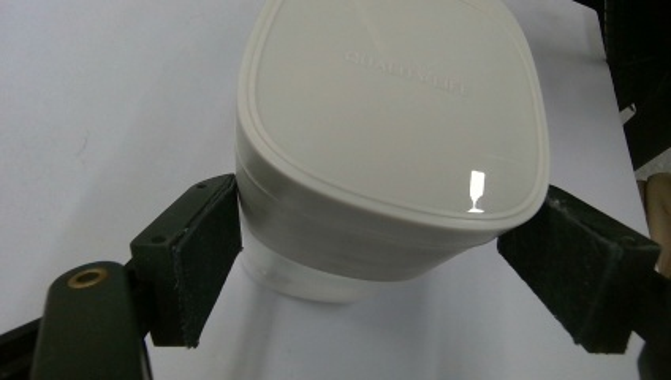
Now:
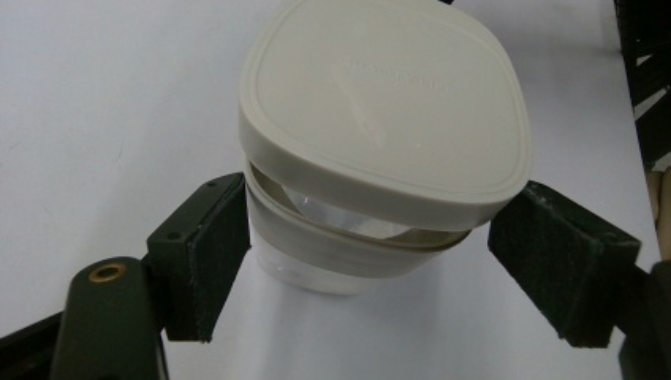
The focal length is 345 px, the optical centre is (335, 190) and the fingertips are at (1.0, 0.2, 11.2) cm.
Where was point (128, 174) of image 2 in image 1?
[93, 169]
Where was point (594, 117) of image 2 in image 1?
[585, 123]
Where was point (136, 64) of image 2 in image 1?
[107, 48]
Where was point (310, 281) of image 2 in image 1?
[302, 287]
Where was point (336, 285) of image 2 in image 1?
[327, 291]
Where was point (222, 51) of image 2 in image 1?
[205, 40]
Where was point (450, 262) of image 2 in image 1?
[447, 267]
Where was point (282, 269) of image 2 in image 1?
[268, 274]
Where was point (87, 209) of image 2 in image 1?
[41, 207]
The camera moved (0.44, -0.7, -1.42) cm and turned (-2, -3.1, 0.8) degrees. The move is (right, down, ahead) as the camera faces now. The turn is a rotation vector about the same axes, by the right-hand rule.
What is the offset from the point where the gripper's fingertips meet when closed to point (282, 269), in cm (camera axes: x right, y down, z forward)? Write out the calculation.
In image 1: (268, 274)
Lens distortion: small
With the camera's turn undone = (268, 274) rotated by (2, 3.1, -0.8) degrees = (289, 261)
Shift in y = 261 − 269 = -8 px, too small to triangulate
Depth ≈ 17.3 cm
Right of the camera = (x − centre x) × depth / focal length = (282 − 335) × 17.3 / 345 = -2.7 cm
Down from the camera = (y − centre y) × depth / focal length = (269 − 190) × 17.3 / 345 = 4.0 cm
Offset = (right, down, depth) − fingertips = (-2.7, 4.0, 17.3) − (1.0, 0.2, 11.2) = (-3.7, 3.8, 6.1) cm
Between the fingers? no
